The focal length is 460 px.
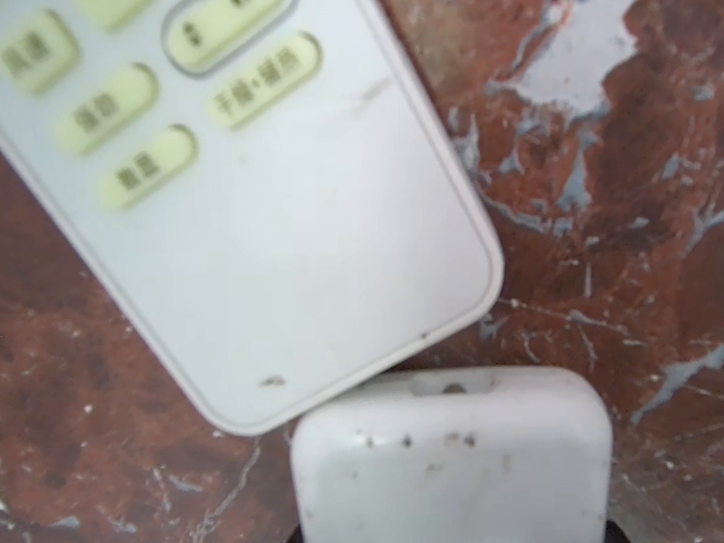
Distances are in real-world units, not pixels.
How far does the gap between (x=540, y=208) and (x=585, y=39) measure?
2.5 centimetres

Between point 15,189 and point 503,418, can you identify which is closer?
point 503,418

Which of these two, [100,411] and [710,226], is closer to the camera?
[710,226]

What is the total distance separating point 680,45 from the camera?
62mm

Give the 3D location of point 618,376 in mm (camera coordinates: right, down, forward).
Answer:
(48, 18, 77)

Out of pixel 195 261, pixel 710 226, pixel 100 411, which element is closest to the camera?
pixel 710 226

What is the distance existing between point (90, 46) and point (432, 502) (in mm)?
83

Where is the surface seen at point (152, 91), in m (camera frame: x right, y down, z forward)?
(-0.030, -0.025, 0.079)

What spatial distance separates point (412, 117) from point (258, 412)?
5.9 cm

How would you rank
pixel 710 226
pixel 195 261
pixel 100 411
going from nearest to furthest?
pixel 710 226 < pixel 195 261 < pixel 100 411

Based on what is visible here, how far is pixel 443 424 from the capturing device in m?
0.070

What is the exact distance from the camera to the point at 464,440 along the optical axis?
0.228 ft

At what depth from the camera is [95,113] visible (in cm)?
8.2

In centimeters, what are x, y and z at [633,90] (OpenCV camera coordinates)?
(4.2, -2.7, 6.5)

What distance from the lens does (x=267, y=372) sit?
9.1 cm

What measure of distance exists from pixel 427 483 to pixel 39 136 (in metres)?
0.080

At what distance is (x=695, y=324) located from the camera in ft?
0.232

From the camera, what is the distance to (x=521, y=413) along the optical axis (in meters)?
0.069

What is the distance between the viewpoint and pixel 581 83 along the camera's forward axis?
0.067m

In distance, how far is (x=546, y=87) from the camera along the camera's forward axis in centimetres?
6.8

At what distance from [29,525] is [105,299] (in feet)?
0.204
